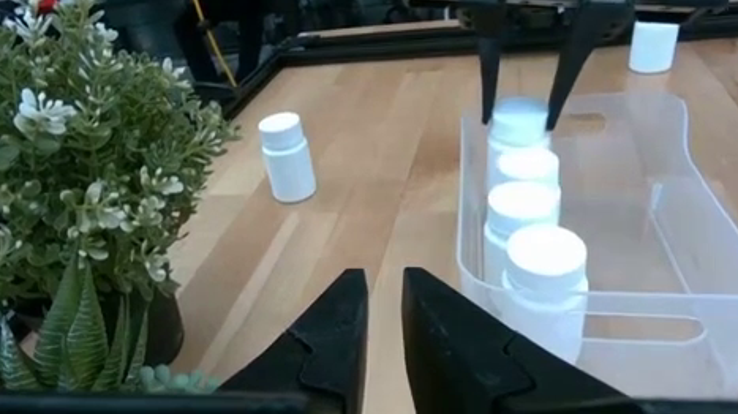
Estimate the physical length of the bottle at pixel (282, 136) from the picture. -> 78mm
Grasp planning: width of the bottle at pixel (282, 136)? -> 40mm
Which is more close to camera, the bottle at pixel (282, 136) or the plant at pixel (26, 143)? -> The plant
